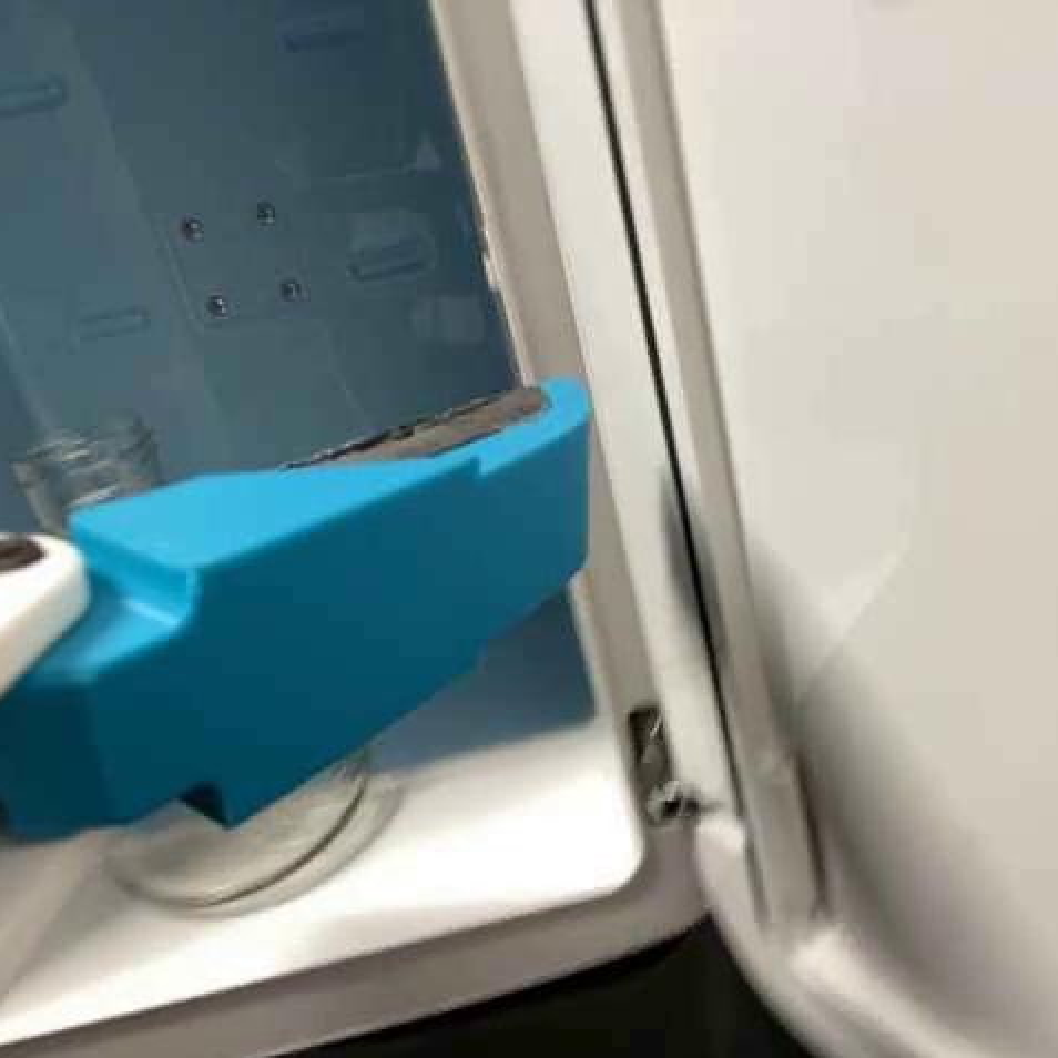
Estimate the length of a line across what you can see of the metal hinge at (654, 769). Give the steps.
True size ≈ 2.8 cm
Edge pixels: (629, 716), (681, 824)
Size in pixels = √((681 - 629)² + (824 - 716)²) = 120 px
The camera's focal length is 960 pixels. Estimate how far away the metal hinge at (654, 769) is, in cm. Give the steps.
Depth = focal length × true size / size in pixels = 960 × 2.8 / 120 = 22.4 cm
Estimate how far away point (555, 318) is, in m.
0.204
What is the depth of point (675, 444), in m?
0.184
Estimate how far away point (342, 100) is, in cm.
37.0
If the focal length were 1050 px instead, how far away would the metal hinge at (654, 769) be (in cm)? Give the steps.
Depth = focal length × true size / size in pixels = 1050 × 2.8 / 120 = 24.5 cm
